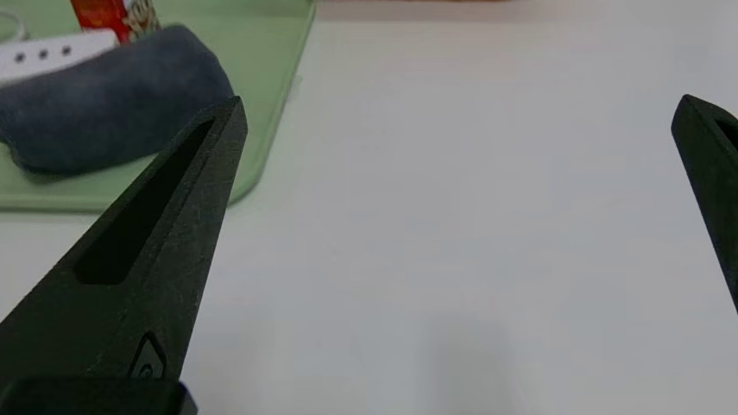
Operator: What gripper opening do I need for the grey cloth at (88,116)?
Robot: Around 0.060 meters, I'd say.
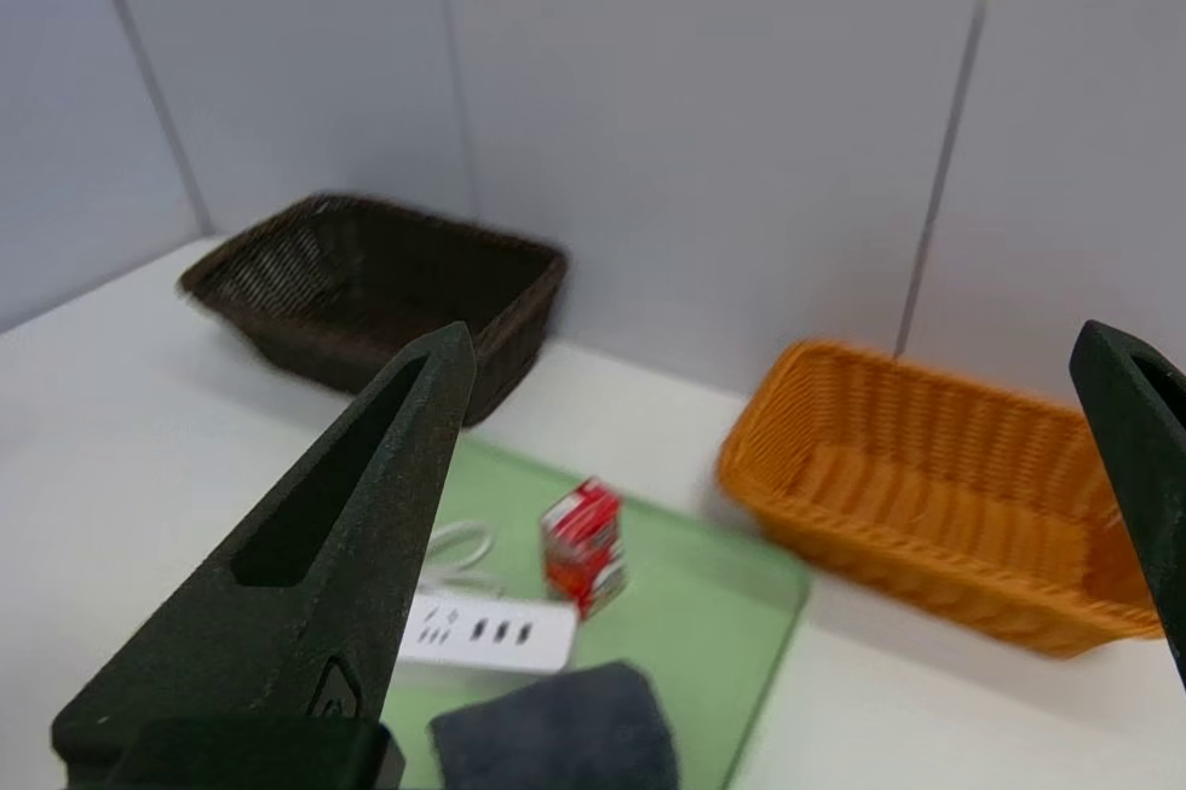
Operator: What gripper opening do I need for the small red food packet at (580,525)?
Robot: Around 0.049 meters, I'd say.
